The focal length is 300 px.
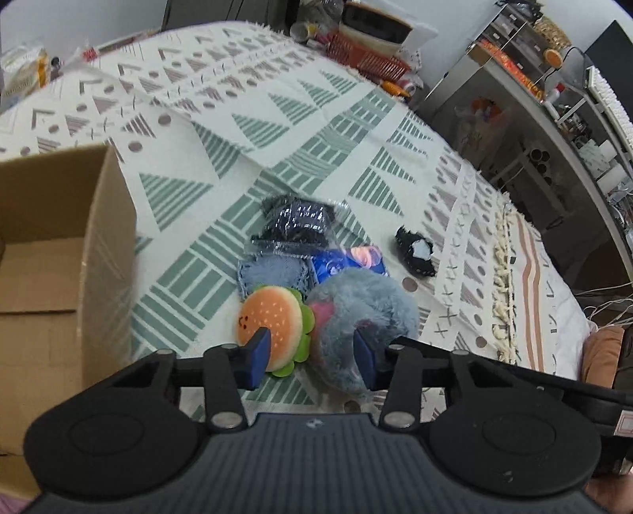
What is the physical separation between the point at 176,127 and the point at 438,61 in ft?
2.987

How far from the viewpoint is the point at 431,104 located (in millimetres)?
623

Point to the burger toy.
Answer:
[271,326]

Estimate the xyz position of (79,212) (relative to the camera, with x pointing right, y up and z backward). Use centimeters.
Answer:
(-18.2, 4.0, -17.3)

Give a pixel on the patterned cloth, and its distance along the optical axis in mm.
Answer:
(277, 119), 356 mm

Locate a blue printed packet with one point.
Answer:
[352, 263]

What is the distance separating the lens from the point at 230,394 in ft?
0.231

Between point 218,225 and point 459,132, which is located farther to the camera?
point 459,132

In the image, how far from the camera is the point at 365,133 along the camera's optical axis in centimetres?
40.8

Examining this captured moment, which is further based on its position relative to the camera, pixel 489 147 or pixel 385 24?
pixel 489 147

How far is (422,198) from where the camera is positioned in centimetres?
38.2

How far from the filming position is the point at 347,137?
38.7 cm

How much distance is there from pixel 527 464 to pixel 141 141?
1.197 ft

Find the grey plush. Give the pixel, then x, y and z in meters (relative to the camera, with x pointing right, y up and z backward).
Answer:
(364, 305), at (0.030, -0.024, -0.169)

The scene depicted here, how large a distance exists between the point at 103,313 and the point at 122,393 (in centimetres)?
8.8

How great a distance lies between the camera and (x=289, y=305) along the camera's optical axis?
0.190 m

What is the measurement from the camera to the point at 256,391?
0.194 metres

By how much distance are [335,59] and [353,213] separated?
0.463m

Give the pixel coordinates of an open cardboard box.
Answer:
(59,253)

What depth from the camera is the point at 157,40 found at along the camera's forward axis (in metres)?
0.356

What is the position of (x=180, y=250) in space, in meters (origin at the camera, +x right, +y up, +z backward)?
(-0.110, 0.011, -0.226)

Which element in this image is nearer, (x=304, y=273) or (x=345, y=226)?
(x=304, y=273)

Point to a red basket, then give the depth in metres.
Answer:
(368, 55), 0.504 metres
